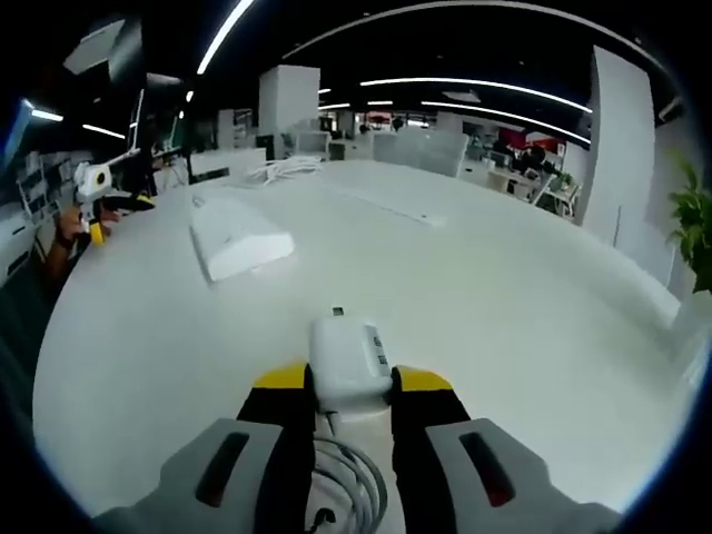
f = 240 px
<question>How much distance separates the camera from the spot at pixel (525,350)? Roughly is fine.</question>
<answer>139 mm</answer>
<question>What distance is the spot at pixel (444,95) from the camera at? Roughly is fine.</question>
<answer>3614 mm</answer>
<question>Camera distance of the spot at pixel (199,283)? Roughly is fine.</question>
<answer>193 mm</answer>
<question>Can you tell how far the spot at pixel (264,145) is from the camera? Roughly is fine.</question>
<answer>3589 mm</answer>
